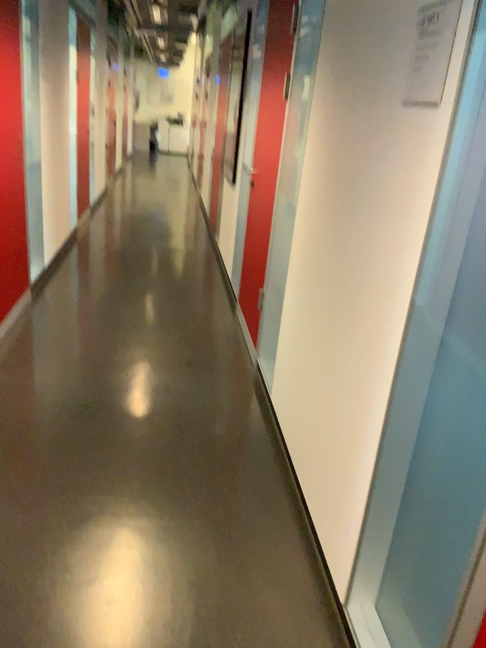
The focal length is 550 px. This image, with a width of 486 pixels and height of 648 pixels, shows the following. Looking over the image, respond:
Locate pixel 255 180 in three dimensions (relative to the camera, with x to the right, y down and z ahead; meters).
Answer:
(0.08, -0.93, 3.57)

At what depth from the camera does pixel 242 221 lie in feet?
12.9

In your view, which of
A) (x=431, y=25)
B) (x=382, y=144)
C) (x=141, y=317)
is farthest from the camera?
(x=141, y=317)

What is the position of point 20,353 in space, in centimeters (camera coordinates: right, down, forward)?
(-127, 17, 314)

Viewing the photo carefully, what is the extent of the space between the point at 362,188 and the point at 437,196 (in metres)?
0.46

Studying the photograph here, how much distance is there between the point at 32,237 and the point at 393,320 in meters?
3.11

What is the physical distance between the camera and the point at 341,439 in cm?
172

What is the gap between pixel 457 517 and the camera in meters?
1.28

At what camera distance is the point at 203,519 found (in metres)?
2.07

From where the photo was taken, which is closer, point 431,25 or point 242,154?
point 431,25

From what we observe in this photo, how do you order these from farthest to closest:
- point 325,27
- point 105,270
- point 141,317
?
point 105,270 → point 141,317 → point 325,27

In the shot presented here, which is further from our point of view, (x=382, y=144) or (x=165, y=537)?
(x=165, y=537)

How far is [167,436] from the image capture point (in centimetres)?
255

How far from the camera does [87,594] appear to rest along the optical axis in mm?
1701

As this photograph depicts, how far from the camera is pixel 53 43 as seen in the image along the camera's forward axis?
13.8ft

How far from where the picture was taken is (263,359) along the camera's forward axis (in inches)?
117

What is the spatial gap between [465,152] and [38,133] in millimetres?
3412

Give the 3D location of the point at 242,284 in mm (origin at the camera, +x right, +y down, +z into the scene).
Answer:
(-1, -274, 3782)

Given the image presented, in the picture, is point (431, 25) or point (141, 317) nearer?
point (431, 25)

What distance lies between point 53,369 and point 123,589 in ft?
5.13

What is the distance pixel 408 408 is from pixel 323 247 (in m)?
0.80

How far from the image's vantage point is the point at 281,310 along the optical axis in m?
2.67

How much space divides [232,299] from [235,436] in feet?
5.75
